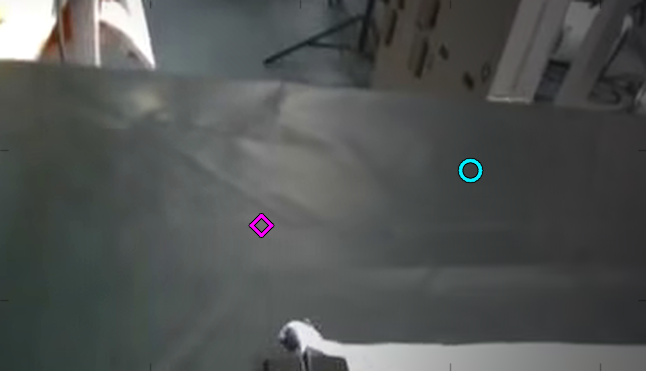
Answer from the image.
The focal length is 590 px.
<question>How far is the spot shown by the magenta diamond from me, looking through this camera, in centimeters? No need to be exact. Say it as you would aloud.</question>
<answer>thirty centimetres</answer>
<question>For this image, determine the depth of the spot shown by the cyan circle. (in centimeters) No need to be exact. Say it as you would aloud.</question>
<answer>thirty-eight centimetres</answer>
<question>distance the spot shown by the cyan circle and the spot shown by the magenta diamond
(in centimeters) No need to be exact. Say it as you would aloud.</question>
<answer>fifteen centimetres</answer>
